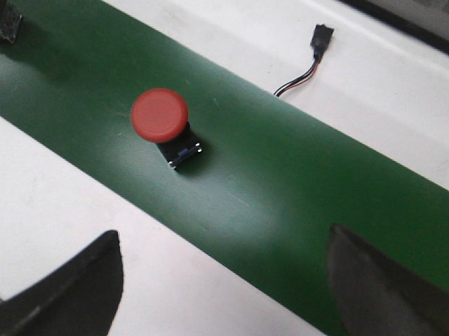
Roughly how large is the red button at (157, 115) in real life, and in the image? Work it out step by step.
Actual size ≈ 3.4 cm
Edges: (131, 115), (187, 115)
Size in the image = 187 - 131 = 56 px
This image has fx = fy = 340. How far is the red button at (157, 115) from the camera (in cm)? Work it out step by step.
Depth = focal length · actual size / size in the image = 340 · 3.4 / 56 = 20.6 cm
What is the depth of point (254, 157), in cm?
29.1
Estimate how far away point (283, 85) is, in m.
0.361
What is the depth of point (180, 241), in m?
0.346
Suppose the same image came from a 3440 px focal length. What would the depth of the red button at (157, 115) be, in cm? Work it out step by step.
Depth = focal length · actual size / size in the image = 3440 · 3.4 / 56 = 208.9 cm
